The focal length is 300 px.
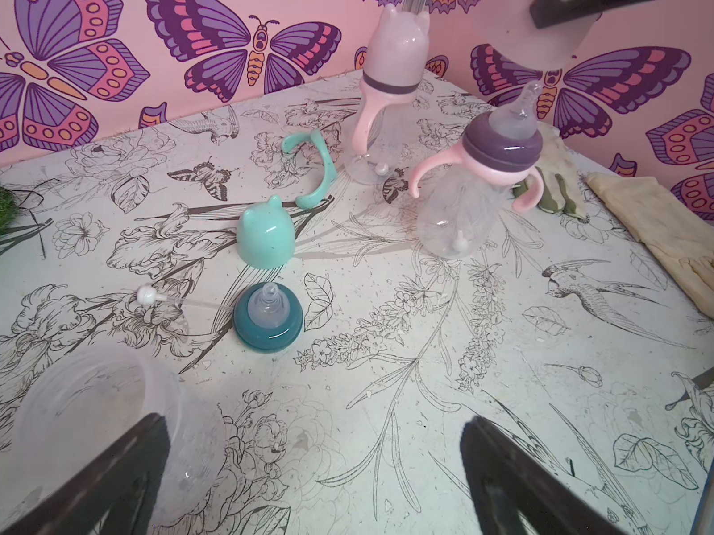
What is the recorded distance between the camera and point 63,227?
30.0 cm

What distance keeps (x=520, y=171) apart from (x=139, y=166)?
1.501 ft

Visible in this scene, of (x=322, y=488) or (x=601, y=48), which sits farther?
(x=601, y=48)

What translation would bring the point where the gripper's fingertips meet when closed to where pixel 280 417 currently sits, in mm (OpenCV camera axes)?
(-52, 69, 152)

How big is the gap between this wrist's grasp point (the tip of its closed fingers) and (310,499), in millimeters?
170

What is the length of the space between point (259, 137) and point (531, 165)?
14.71 inches

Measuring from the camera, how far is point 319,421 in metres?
0.25

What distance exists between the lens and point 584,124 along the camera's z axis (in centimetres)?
60.7

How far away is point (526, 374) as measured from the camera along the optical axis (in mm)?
320

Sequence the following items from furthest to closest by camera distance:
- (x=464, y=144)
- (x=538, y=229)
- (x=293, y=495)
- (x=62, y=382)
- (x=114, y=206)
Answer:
1. (x=538, y=229)
2. (x=114, y=206)
3. (x=464, y=144)
4. (x=293, y=495)
5. (x=62, y=382)

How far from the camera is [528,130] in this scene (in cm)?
28.0

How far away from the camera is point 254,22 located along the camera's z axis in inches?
19.24

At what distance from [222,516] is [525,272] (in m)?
0.39

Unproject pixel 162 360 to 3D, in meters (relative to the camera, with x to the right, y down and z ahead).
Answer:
(-0.175, 0.078, 0.250)

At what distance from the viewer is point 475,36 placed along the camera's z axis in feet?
2.23

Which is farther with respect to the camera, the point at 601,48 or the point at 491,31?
the point at 601,48

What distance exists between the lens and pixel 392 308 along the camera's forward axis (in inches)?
13.00

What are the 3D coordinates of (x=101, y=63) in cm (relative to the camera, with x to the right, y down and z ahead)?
(-35.7, -26.9, 36.9)

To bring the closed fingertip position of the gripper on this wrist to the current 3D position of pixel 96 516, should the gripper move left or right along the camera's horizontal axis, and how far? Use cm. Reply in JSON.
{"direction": "left", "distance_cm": 4.3}

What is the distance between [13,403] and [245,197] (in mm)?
289

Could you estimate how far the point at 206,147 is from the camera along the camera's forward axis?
425mm

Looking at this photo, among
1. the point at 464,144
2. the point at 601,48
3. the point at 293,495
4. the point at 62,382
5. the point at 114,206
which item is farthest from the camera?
the point at 601,48

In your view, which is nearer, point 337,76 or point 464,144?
point 464,144

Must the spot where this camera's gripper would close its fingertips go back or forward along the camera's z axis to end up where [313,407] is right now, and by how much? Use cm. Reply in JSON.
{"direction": "forward", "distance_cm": 16.2}

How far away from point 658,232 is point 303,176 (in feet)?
1.65

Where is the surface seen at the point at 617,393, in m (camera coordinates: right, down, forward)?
(0.246, 0.113, 0.329)

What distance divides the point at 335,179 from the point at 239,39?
30.1cm
